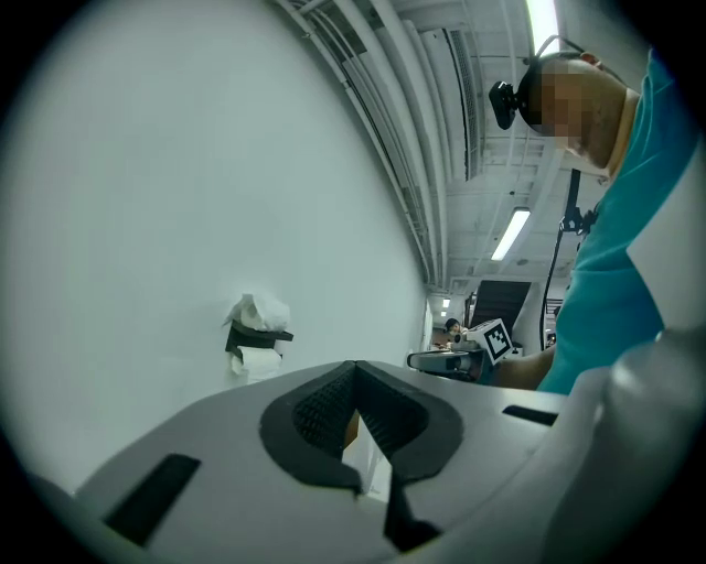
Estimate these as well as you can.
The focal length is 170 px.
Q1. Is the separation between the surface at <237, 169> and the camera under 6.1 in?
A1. Nope

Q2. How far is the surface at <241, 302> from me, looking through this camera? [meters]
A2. 0.39 m

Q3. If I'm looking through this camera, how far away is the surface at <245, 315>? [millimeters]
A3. 394 mm

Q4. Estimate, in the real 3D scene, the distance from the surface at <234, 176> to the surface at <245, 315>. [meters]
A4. 0.40 m

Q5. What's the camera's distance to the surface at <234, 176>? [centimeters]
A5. 37 cm

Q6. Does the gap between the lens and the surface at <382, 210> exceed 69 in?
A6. Nope

